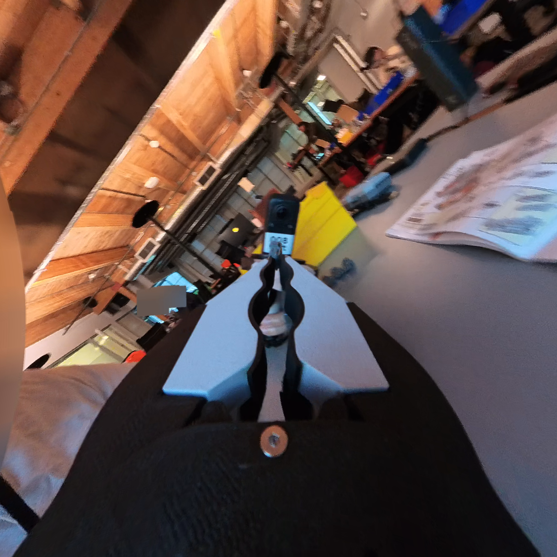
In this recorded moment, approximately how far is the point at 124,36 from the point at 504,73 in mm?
3448

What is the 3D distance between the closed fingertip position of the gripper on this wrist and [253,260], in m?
0.113

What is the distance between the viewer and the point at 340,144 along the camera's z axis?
2.741 m

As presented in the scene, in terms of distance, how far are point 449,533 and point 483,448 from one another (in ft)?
0.318

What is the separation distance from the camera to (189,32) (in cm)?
269.8

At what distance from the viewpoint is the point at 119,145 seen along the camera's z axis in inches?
121.20

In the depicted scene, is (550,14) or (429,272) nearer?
(429,272)

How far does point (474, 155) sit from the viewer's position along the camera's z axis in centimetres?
27.6

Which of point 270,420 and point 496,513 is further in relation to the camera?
point 270,420

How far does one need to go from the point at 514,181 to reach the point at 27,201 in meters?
4.030

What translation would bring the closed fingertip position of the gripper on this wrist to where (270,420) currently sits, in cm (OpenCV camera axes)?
(-0.7, 16.1, 9.0)

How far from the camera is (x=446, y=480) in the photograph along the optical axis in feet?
0.146

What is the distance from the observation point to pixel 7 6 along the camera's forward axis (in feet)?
6.098

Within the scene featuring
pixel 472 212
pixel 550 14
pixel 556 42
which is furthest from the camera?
pixel 550 14

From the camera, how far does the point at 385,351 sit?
0.075 metres

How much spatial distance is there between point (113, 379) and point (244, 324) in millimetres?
436

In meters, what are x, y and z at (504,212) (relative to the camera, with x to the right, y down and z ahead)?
(0.155, -0.045, 0.160)

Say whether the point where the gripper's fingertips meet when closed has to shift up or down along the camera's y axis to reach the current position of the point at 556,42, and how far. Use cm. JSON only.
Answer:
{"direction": "up", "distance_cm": 28.1}

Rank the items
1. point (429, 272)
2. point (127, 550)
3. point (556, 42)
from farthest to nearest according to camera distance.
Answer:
1. point (556, 42)
2. point (429, 272)
3. point (127, 550)

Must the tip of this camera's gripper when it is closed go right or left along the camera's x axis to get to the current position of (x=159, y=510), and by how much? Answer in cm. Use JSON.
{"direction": "left", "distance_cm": 1.9}

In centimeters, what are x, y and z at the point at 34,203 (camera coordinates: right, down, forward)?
(-285.5, -87.7, 273.3)

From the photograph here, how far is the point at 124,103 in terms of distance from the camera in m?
2.761

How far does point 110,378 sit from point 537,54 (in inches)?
30.79

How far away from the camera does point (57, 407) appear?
31.8cm

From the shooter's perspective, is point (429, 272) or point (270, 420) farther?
point (270, 420)

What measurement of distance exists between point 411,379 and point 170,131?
5859mm

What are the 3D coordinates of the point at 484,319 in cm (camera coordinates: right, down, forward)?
(12.5, 2.5, 14.1)
